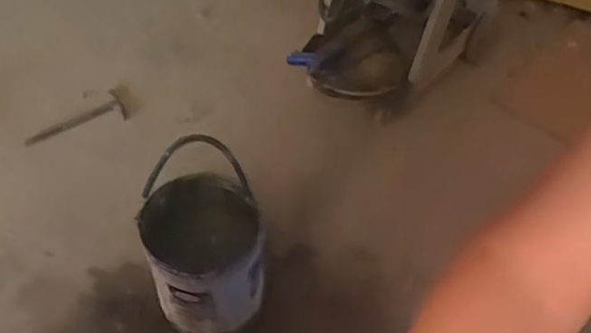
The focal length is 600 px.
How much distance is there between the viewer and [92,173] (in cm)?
180.9

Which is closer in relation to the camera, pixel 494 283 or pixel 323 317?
pixel 494 283

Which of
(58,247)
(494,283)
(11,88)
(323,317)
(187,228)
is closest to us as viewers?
(494,283)

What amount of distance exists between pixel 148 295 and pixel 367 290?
565 mm

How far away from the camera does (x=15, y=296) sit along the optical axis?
5.346ft

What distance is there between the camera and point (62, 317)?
63.90 inches

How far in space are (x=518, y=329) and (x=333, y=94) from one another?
5.358 feet

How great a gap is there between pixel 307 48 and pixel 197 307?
101.7 cm

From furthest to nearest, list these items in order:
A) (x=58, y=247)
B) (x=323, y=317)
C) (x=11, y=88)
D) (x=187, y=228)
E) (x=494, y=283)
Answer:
(x=11, y=88)
(x=58, y=247)
(x=323, y=317)
(x=187, y=228)
(x=494, y=283)

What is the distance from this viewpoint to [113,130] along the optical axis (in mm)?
1906

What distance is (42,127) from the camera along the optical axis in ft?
6.569

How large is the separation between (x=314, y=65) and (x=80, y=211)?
0.861 meters

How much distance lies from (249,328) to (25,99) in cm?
108.7

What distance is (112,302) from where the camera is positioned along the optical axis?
1624mm

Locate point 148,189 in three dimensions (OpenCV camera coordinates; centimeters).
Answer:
(-33.2, 5.2, 138.5)

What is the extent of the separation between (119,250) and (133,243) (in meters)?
0.043

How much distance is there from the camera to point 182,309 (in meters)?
1.470

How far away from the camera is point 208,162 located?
1.369 meters

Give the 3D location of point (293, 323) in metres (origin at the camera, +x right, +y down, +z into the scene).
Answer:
(-0.004, 0.399, 1.539)

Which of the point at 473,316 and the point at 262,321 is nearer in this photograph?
the point at 473,316

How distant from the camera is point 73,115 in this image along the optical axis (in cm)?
201.0

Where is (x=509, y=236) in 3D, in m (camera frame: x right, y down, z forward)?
(0.128, 0.042, 0.356)

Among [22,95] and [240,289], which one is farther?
[22,95]
